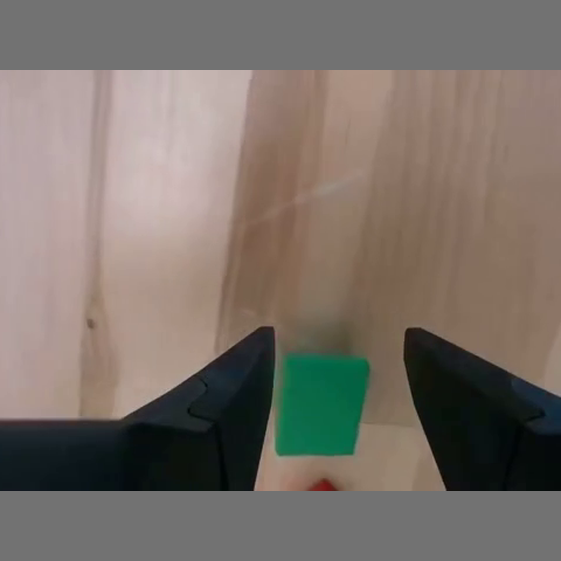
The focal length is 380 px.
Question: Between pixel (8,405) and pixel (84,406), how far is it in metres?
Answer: 0.026

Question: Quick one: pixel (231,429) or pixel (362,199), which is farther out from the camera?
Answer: pixel (362,199)

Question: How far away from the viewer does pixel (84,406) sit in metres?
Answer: 0.145

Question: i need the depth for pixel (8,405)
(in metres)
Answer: 0.144

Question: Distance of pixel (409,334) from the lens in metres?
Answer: 0.101

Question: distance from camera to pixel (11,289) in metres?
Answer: 0.134

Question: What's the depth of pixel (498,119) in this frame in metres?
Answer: 0.128

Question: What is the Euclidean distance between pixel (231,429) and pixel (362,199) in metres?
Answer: 0.093

